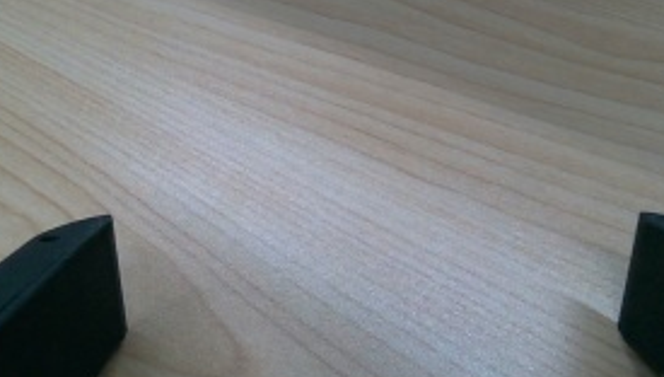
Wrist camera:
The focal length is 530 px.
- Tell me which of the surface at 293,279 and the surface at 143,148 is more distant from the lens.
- The surface at 143,148 is farther.
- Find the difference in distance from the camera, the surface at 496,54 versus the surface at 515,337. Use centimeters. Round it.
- Roughly 7 centimeters farther from the camera.
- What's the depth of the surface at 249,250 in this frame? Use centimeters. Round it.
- That's 15 centimeters.
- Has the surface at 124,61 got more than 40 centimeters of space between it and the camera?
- no
